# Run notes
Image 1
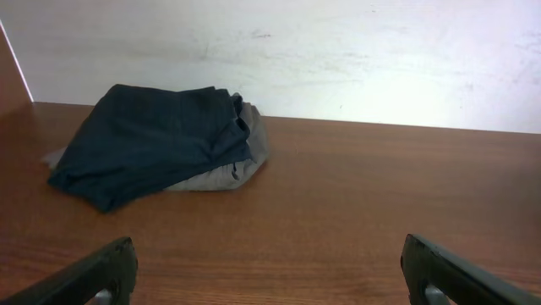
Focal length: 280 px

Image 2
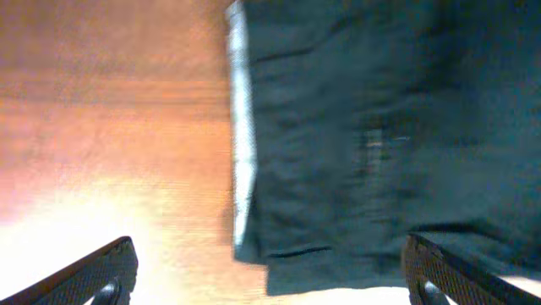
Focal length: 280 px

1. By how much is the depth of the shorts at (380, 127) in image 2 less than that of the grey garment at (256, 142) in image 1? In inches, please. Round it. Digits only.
10
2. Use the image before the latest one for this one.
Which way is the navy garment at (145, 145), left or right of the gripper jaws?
left
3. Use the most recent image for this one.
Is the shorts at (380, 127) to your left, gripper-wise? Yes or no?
No.
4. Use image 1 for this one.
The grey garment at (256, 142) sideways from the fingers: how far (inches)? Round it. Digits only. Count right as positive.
-1
